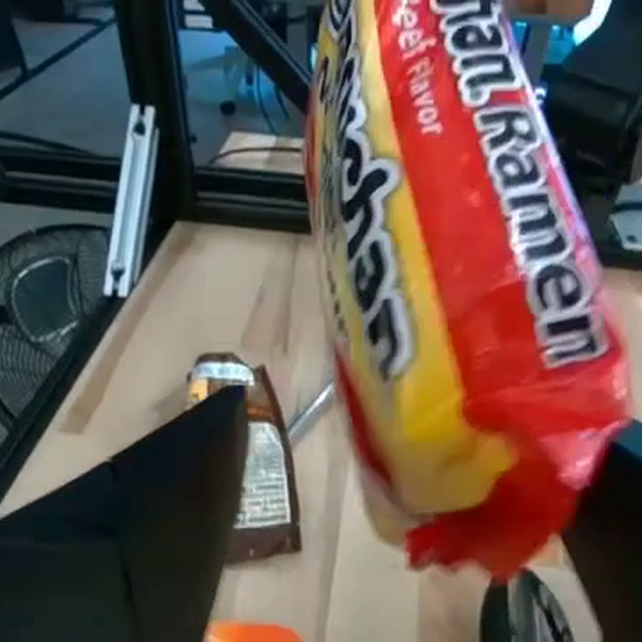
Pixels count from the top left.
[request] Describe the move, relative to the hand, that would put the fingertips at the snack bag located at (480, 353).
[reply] Move the gripper 0.6 cm to the right, 2.8 cm up and 3.3 cm back.
